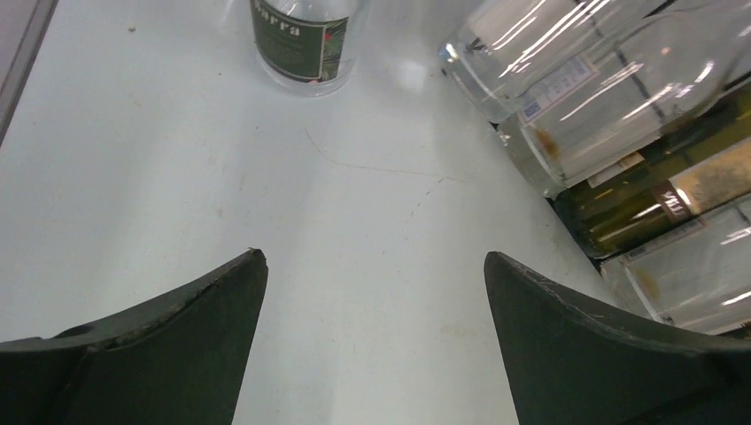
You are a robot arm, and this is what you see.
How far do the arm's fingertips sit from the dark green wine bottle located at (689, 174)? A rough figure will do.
About 29 cm
